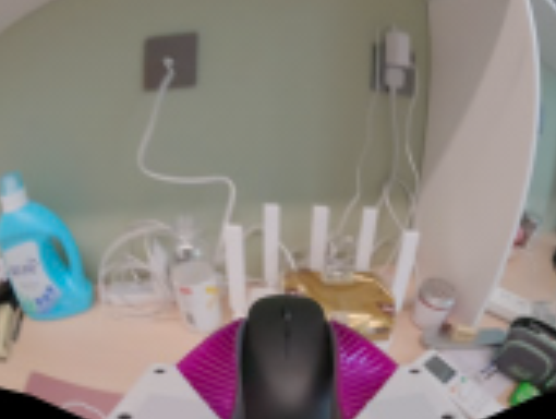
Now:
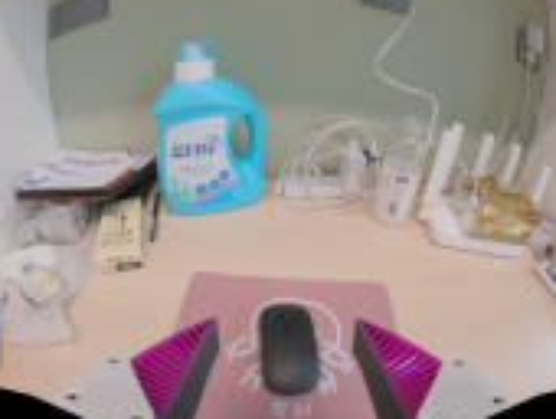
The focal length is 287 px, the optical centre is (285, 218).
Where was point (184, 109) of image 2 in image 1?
[8, 236]
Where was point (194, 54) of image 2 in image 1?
[11, 186]
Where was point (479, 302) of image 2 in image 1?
out of view
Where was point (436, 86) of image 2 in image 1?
[250, 162]
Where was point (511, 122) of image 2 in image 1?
[375, 174]
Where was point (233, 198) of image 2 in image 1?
[65, 307]
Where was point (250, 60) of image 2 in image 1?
[63, 176]
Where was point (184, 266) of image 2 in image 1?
[27, 365]
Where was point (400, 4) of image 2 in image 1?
[186, 76]
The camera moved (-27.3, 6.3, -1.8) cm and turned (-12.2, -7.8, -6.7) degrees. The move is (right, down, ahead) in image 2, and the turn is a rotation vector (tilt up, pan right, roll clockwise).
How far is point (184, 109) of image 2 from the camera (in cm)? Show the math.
In image 1: (8, 236)
Lens distortion: too large to triangulate
Depth by eye ≈ 36.6 cm
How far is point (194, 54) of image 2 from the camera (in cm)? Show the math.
In image 1: (11, 186)
Lens distortion: too large to triangulate
Depth by eye ≈ 33.7 cm
